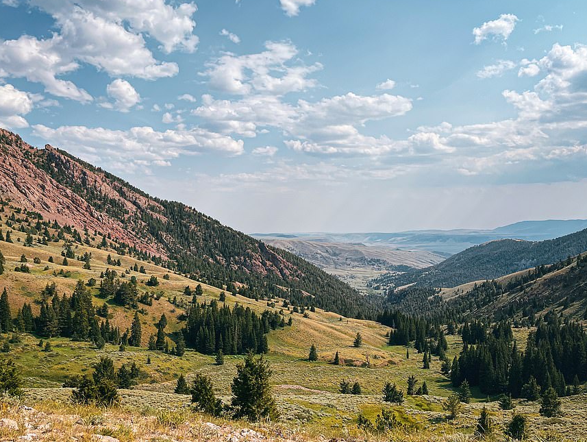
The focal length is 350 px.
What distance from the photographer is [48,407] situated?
868 inches

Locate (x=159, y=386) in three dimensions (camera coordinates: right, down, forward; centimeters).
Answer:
(-2955, 3683, 7455)

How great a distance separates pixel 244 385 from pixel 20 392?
20.4 metres

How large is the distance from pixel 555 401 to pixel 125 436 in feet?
250

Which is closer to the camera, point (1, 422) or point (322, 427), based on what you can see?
point (1, 422)

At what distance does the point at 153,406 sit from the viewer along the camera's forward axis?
3703 centimetres

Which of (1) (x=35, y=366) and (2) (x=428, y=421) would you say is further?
(1) (x=35, y=366)

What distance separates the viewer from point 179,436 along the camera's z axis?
19249mm

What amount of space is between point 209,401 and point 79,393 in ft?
38.8

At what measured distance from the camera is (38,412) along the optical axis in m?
19.9

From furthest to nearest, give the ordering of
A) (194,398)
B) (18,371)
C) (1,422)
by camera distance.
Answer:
1. (18,371)
2. (194,398)
3. (1,422)

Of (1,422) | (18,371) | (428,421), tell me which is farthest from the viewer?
(18,371)

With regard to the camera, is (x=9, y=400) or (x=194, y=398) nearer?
(x=9, y=400)

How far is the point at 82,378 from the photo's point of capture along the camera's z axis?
33402 mm

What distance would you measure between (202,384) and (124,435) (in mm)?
17457

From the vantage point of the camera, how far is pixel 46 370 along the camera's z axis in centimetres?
7499

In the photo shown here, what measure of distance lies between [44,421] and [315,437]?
1555cm

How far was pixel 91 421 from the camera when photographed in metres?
19.3

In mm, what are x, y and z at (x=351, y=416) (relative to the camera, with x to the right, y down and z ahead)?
(8768, 29770, 51591)

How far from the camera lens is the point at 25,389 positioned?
4623cm

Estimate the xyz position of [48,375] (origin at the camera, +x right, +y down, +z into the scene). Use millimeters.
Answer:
(-52599, 33419, 72403)

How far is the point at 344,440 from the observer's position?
2182 centimetres

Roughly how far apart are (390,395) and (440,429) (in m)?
29.1
